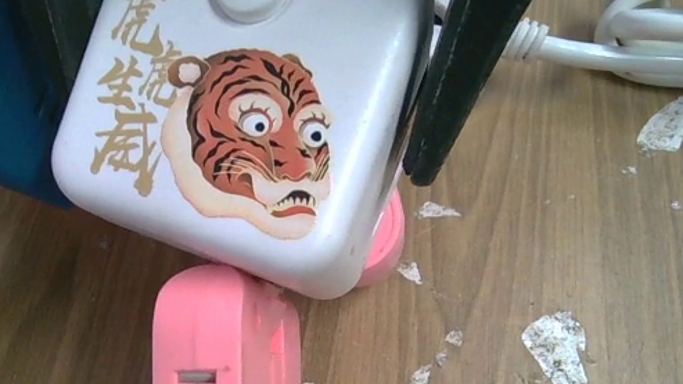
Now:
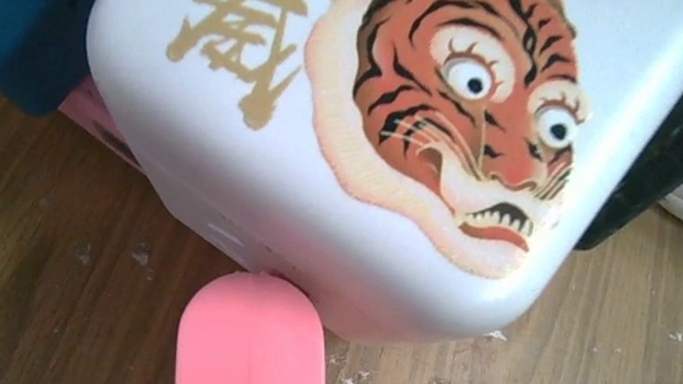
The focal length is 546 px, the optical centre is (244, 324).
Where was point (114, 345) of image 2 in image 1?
[137, 299]
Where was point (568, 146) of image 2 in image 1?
moved
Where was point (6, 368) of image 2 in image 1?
[64, 333]
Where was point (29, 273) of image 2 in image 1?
[67, 265]
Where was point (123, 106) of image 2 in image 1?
moved
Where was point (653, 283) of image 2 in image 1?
[595, 132]
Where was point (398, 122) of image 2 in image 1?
moved
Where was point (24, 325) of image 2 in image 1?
[70, 301]
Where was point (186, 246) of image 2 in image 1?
hidden
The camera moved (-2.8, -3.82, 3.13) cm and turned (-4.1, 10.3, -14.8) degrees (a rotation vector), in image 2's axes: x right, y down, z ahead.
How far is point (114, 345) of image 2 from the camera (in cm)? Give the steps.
Same point in image 1: (137, 299)
Lens distortion: small
Corrected for the turn = (137, 299) rotated by (4.1, -10.3, 14.8) degrees = (46, 216)
Parallax in y = 216 - 345 = -129 px
Pixels from centre = 216 - 324 = -108 px
Depth = (focal length × move down - pixels from centre × move ahead) / parallax = (546 × (-3.82) - (-108) × 3.13) / (-129) = (-2085.72 - (-338.04)) / (-129) = -1747.68 / (-129) = 13.5 cm
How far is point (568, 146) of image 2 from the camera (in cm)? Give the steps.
Same point in image 1: it moved, so can't triangulate
Estimated depth ≈ 5.4 cm
